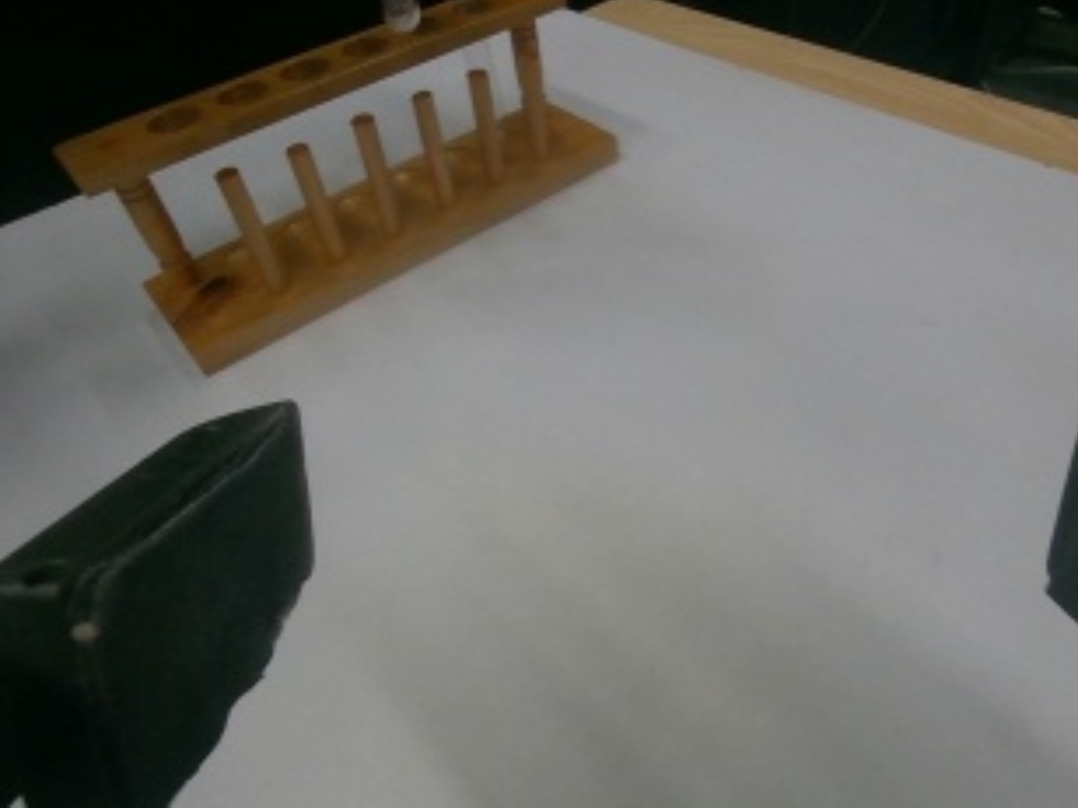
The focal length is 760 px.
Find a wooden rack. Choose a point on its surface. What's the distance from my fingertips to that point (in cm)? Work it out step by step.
Where the fingertips would meet: at (660, 431), depth ≈ 11.2 cm
Wooden rack: at (239, 292), depth ≈ 34.0 cm
Forward = object depth - fingertip depth = 34.0 - 11.2 = 22.8 cm
Right of the fingertips ≈ -17.0 cm
Down from the fingertips ≈ -4.9 cm
Straight-line distance = sqrt(forward^2 + right^2 + down^2) = sqrt(22.8^2 + (-17.0)^2 + (-4.9)^2) = 28.9 cm
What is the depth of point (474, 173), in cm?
39.7
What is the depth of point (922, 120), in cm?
46.8
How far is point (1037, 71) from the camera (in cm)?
172.7
